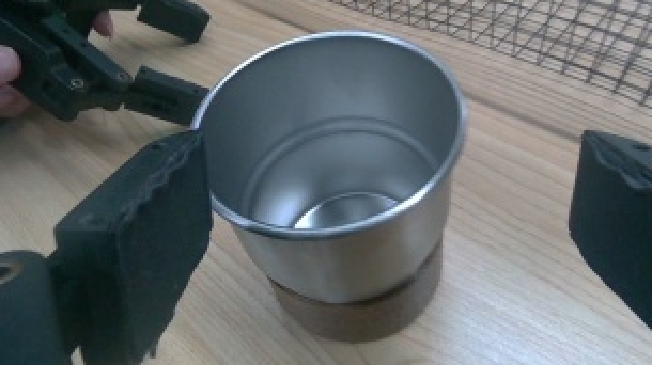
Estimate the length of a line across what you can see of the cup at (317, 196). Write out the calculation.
Actual span ≈ 9.9 cm
Edge pixels: (295, 318), (347, 32)
Span in the image = √((347 - 295)² + (318 - 32)²) = 291 px
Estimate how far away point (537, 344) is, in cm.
15.9
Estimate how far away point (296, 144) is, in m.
0.179
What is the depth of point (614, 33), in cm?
24.5
